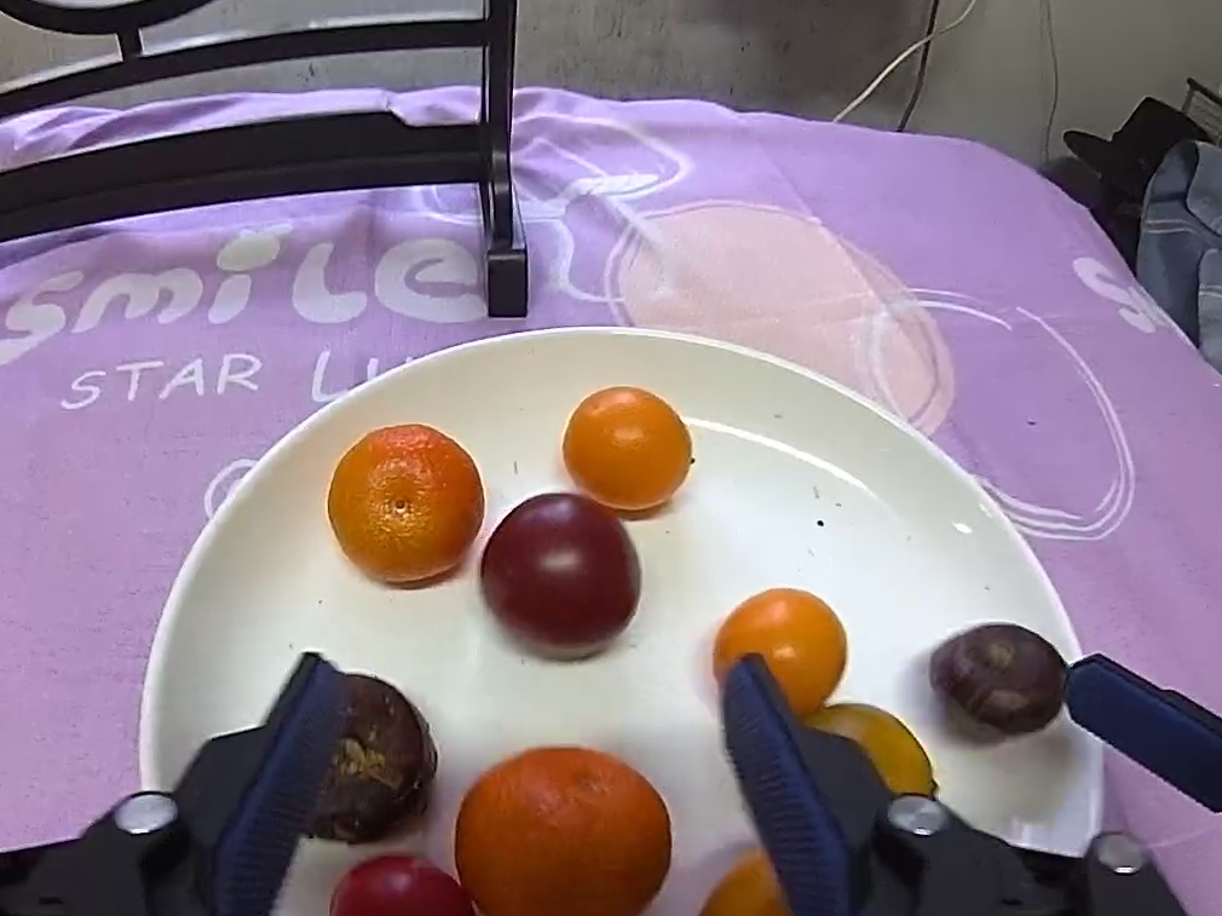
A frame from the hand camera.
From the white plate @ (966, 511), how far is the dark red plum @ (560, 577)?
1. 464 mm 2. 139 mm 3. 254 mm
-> 2. 139 mm
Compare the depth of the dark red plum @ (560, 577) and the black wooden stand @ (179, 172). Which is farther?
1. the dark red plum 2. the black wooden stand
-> 2. the black wooden stand
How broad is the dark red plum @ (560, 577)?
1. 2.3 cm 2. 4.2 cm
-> 2. 4.2 cm
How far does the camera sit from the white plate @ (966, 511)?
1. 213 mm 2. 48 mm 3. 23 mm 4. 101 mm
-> 1. 213 mm
